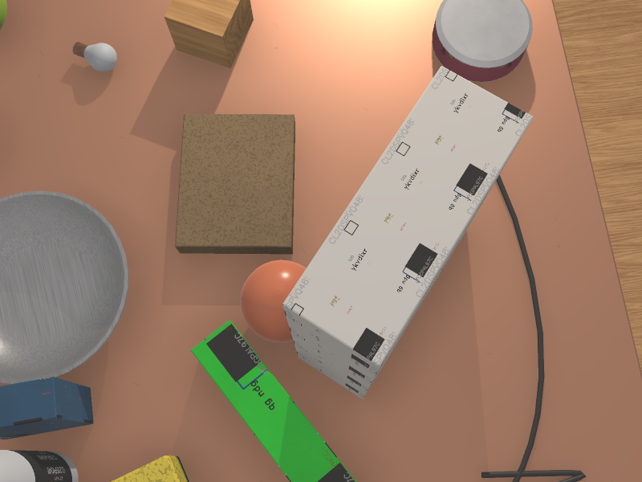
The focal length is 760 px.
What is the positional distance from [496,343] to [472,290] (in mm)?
48

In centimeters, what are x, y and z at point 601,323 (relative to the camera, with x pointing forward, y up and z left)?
(62.5, -6.8, -23.1)

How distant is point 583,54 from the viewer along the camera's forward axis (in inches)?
66.35

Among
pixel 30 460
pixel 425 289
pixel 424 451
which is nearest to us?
pixel 425 289

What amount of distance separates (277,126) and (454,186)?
26.3 cm

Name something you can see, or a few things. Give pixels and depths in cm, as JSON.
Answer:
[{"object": "ball", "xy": [270, 299], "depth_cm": 56.8}, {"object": "box", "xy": [43, 407], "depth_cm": 52.6}, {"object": "bulb", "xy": [97, 55], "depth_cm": 67.1}]

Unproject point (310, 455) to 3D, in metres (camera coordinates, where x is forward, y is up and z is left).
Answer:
(0.556, -0.157, 0.007)

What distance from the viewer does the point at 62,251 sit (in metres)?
0.64

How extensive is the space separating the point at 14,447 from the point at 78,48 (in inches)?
13.64

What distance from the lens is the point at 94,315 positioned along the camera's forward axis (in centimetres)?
62.5

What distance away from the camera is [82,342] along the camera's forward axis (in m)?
0.61

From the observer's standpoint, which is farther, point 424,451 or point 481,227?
point 481,227

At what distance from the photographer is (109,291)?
0.63 metres

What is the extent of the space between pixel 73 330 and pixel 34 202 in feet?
0.36

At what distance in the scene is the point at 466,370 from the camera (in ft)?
2.02

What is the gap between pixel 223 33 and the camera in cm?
64.2

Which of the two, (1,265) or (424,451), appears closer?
(424,451)

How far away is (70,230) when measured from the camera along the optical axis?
0.64 m
